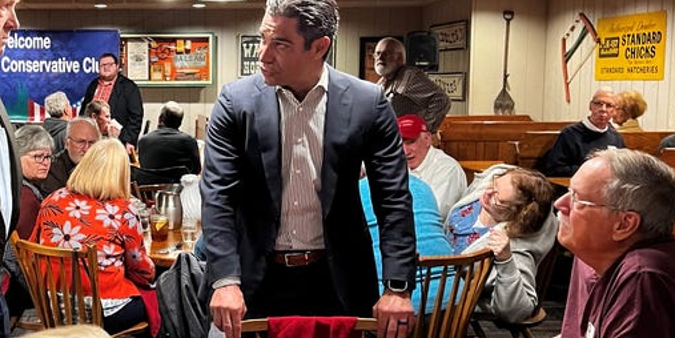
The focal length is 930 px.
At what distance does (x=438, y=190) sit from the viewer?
168 inches

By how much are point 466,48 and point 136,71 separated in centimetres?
389

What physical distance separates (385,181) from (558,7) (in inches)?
294

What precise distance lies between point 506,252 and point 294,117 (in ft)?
3.84

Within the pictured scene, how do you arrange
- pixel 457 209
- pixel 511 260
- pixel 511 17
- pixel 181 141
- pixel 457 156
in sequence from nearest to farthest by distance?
pixel 511 260, pixel 457 209, pixel 181 141, pixel 457 156, pixel 511 17

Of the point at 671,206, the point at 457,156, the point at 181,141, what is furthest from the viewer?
the point at 457,156

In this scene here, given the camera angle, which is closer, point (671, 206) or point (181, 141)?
point (671, 206)

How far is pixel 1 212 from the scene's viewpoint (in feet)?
6.64

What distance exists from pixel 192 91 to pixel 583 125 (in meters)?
5.71

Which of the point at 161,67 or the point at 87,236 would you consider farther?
the point at 161,67

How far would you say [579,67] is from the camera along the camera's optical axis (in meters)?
8.92

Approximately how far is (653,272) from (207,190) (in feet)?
3.68

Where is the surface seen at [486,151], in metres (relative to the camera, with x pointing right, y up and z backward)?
(1.20, 0.14, -7.47)

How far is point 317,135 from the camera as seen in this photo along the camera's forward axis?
239cm

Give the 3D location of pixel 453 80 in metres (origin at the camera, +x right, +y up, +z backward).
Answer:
(1.25, 0.96, -10.09)

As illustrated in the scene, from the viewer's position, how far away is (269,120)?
93.2 inches

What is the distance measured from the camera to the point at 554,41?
949cm

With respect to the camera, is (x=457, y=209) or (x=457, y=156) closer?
(x=457, y=209)

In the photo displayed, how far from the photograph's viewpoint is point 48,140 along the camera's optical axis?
4443mm

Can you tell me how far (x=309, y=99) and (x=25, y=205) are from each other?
2071 mm

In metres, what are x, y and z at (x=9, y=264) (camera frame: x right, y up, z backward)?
(-1.37, -0.40, -3.82)

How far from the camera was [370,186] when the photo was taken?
96.9 inches

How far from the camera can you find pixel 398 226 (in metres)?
2.41
